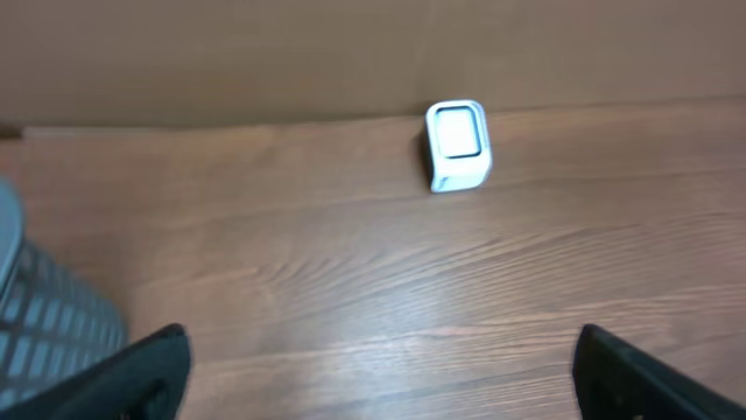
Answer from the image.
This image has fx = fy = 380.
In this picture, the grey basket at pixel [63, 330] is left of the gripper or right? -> left
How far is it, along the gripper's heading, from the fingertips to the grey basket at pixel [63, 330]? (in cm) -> 17.6
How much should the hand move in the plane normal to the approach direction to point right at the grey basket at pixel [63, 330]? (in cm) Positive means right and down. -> [-27.2, 16.5]
